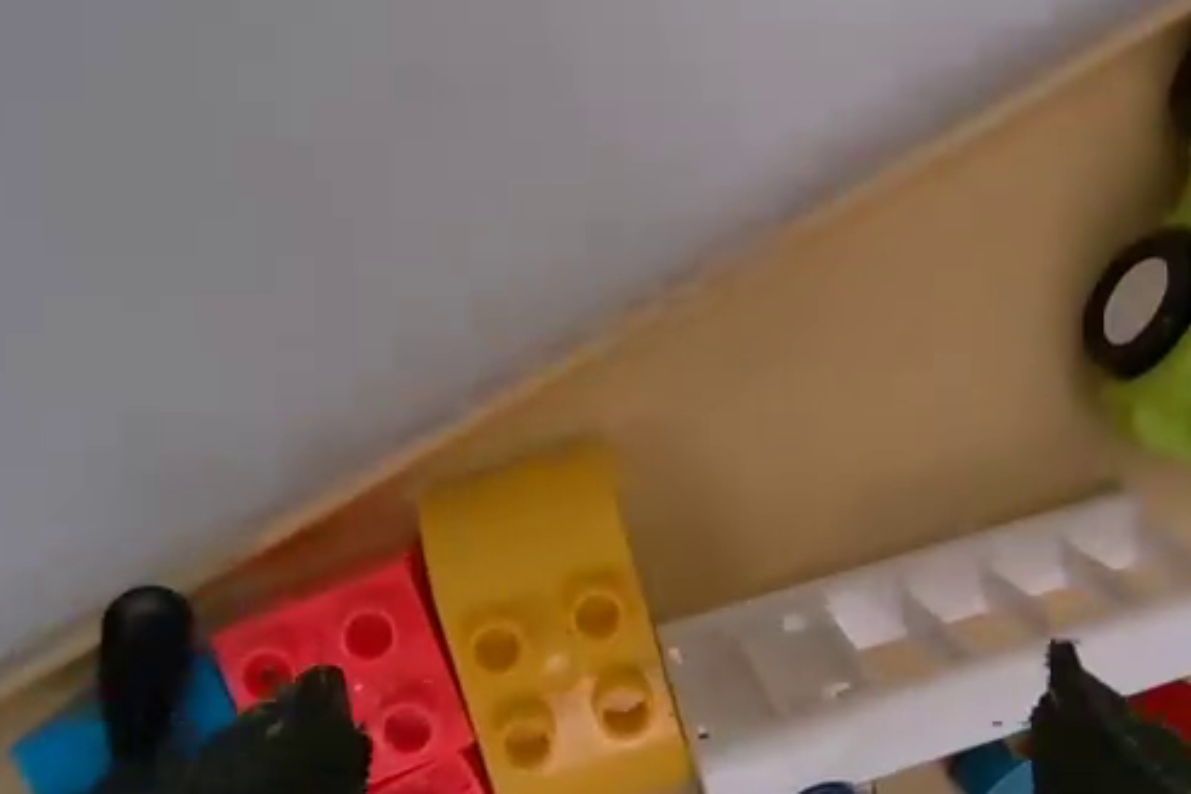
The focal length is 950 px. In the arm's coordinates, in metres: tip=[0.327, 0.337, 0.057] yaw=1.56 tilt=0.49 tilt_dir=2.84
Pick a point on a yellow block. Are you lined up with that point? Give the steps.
Yellow block: at (536, 591)
Where the gripper would land: (634, 600)
Error right in the picture ≈ -0.015 m
Error up in the picture ≈ 0.002 m
Picture right, in the arm's axes = (cos(yaw), sin(yaw)) = (cos(1.56), sin(1.56)) = (0.011, 1.000)
Picture up, in the arm's axes = (-sin(yaw), cos(yaw)) = (-1.000, 0.011)
Move = error right · picture right + error up · picture up = -0.015 · (0.011, 1.000) + 0.002 · (-1.000, 0.011) = (-0.002, -0.015) m
Goal = tip + move = (0.327, 0.337) + (-0.002, -0.015) = (0.325, 0.322) m
Distance to move = √((-0.002)² + (-0.015)²) = 0.015 m
Lined up (within 0.02 m)? 0.015 < 0.02, so yes
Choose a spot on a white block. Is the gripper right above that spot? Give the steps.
White block: at (785, 693)
Where the gripper would land: (634, 600)
Error right in the picture ≈ 0.023 m
Error up in the picture ≈ -0.014 m
Picture right, in the arm's axes = (cos(yaw), sin(yaw)) = (cos(1.56), sin(1.56)) = (0.011, 1.000)
Picture up, in the arm's axes = (-sin(yaw), cos(yaw)) = (-1.000, 0.011)
Move = error right · picture right + error up · picture up = 0.023 · (0.011, 1.000) + (-0.014) · (-1.000, 0.011) = (0.014, 0.023) m
Goal = tip + move = (0.327, 0.337) + (0.014, 0.023) = (0.341, 0.360) m
Distance to move = √(0.014² + 0.023²) = 0.027 m
Lined up (within 0.02 m)? 0.027 ≥ 0.02, so no
